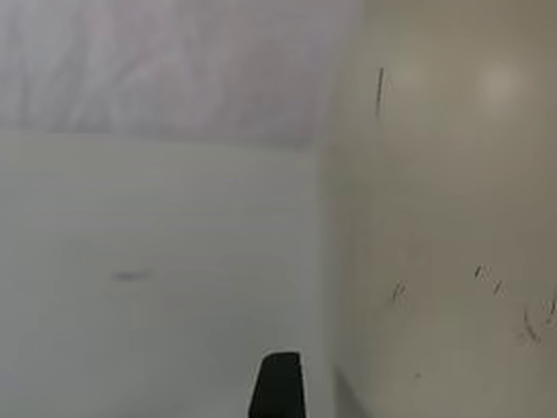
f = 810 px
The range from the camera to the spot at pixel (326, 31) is 580 mm.
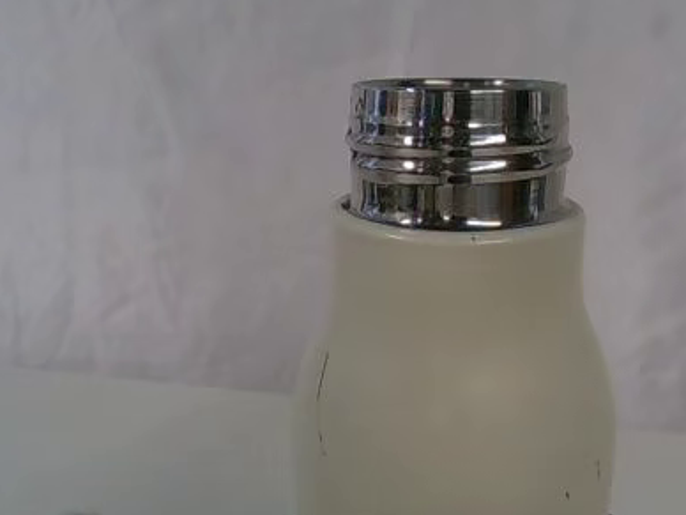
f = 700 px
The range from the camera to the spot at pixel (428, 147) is 117 mm.
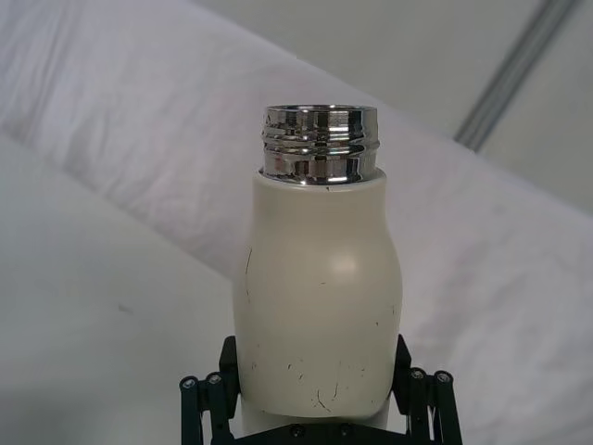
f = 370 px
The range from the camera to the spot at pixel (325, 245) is 121 mm.
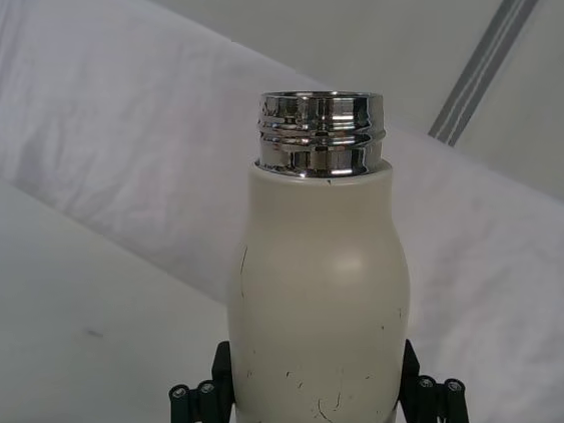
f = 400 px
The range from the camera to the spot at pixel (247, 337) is 137 mm.
